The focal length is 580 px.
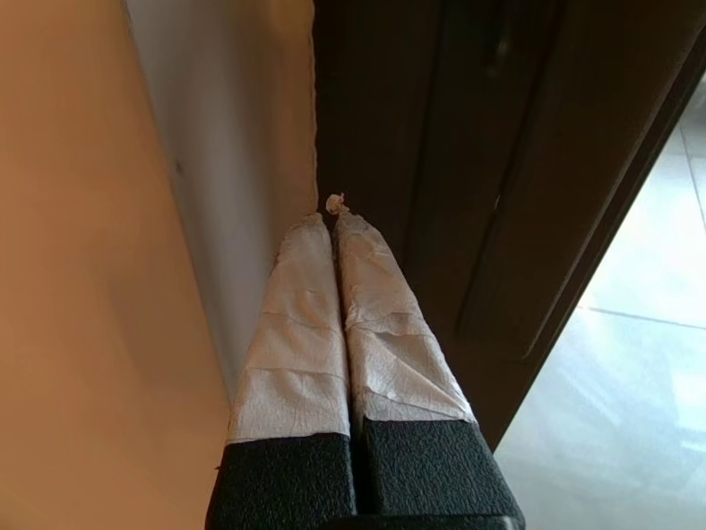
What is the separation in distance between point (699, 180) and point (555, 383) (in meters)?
0.858

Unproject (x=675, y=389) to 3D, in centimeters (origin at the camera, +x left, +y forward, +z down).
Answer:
(-66.8, 130.5, 26.1)

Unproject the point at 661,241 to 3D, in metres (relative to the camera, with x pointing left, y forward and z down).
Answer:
(-0.783, 1.596, -0.059)

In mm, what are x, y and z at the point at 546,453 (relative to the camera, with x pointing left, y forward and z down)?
(-379, 1210, 375)

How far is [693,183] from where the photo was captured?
174.7 centimetres

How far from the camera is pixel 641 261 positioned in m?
1.546

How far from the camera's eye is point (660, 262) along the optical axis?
5.080 feet

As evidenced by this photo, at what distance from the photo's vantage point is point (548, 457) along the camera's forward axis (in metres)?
1.205

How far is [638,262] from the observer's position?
1547mm

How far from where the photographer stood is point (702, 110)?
76.89 inches

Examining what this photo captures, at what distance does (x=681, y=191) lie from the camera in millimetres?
1723

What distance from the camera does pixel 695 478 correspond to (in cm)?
117.4

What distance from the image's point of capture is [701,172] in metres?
1.782
